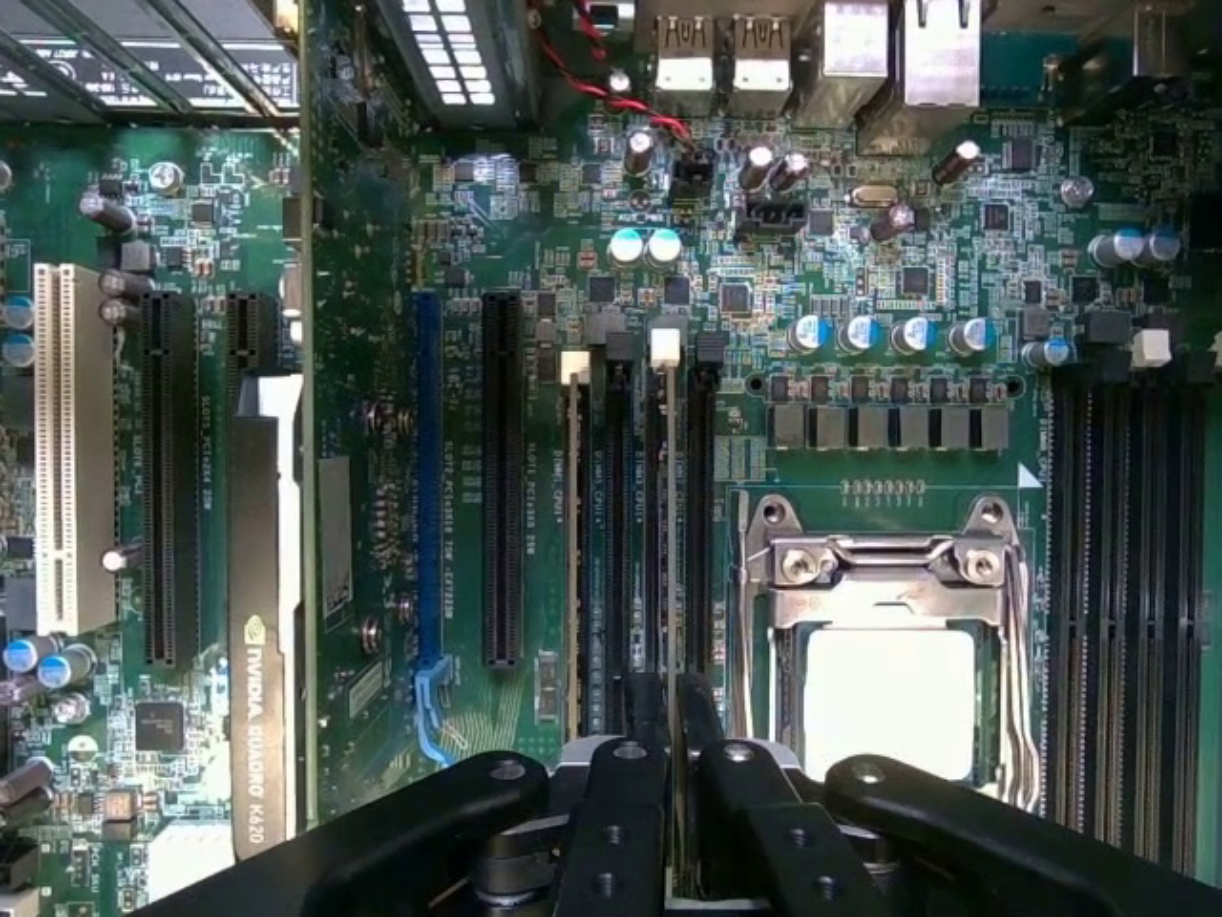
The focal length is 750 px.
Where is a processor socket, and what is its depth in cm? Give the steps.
Location: (888, 669)
Edges: (772, 652), (1028, 652)
Size in the image = 1028 - 772 = 256 px
Actual size ≈ 6.6 cm
Depth = focal length * actual size / size in the image = 750 * 6.6 / 256 = 19.3 cm
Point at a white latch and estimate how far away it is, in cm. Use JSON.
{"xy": [667, 344], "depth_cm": 17.0}
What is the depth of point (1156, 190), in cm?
19.1
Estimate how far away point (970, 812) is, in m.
0.092
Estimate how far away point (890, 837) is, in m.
0.095
